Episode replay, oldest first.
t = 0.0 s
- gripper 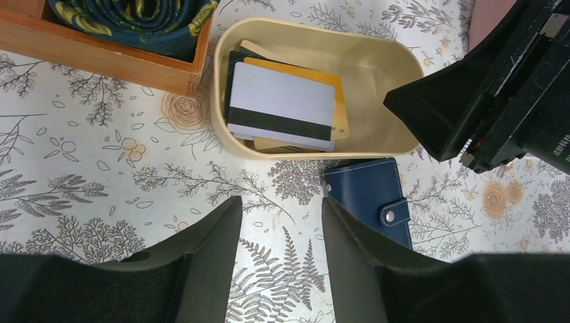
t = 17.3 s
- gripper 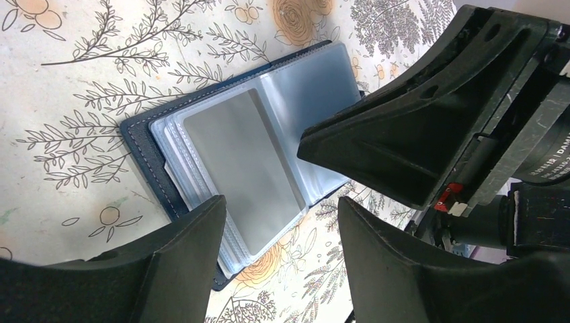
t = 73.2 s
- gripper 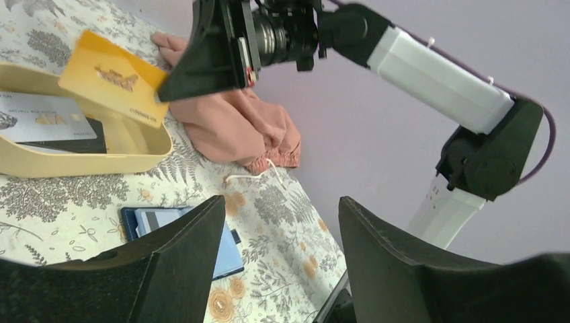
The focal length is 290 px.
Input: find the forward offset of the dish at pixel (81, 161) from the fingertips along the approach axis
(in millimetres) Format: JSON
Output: {"result_mm": 92}
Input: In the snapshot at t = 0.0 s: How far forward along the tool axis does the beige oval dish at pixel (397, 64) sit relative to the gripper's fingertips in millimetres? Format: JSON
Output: {"result_mm": 162}
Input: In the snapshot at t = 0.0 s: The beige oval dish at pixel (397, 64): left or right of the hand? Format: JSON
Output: {"result": "right"}
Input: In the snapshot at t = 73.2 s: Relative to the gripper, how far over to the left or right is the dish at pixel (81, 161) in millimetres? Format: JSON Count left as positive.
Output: {"left_mm": 189}
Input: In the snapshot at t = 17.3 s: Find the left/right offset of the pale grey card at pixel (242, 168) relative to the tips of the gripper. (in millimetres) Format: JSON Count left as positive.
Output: {"left_mm": 23}
